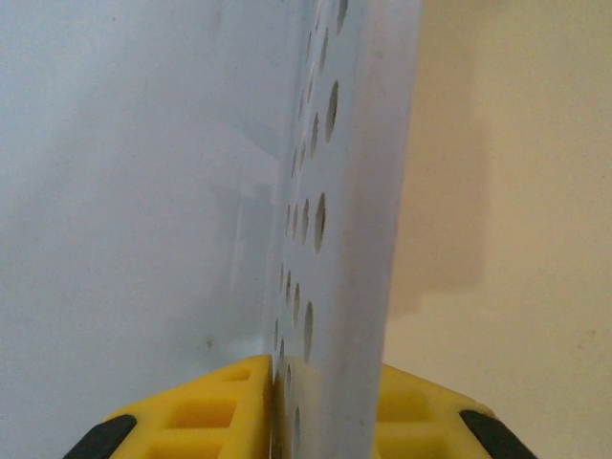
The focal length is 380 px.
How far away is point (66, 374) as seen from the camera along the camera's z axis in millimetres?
114

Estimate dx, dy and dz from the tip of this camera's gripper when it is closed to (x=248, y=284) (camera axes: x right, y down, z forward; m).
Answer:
(-0.018, -0.018, 0.025)

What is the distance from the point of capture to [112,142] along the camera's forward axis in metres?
0.112

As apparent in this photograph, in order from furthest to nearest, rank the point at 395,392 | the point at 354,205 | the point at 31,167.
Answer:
1. the point at 31,167
2. the point at 395,392
3. the point at 354,205

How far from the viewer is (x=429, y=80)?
0.391 ft

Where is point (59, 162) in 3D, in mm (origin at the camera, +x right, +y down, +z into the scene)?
(-72, -20, 111)

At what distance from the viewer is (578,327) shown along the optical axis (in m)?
0.128

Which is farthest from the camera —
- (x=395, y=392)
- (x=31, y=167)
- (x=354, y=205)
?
(x=31, y=167)

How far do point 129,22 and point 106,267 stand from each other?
7.4 centimetres

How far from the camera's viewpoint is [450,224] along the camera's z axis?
4.80 inches

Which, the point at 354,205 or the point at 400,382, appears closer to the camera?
the point at 354,205

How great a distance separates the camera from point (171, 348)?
11.7cm

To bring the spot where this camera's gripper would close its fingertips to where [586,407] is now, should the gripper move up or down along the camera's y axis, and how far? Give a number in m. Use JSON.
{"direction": "down", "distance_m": 0.027}

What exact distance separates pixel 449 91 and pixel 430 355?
0.086 m

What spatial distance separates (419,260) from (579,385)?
0.073 meters

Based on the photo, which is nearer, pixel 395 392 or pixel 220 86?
pixel 395 392

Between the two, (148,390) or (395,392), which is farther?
(148,390)

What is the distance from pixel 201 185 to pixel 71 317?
2.22 inches

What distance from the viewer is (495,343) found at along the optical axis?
0.411ft

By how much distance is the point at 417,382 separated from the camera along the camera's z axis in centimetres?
7.2

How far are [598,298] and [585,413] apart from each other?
0.040 meters

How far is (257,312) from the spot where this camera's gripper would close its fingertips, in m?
0.031

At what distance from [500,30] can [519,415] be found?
12.9cm

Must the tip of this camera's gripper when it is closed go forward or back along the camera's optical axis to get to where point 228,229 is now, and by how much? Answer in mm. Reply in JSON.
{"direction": "forward", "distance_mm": 24}

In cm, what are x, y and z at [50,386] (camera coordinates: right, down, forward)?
(-7.7, 4.8, 11.3)

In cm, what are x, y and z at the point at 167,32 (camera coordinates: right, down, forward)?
(-4.0, -6.0, 11.3)

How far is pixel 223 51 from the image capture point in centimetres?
11.5
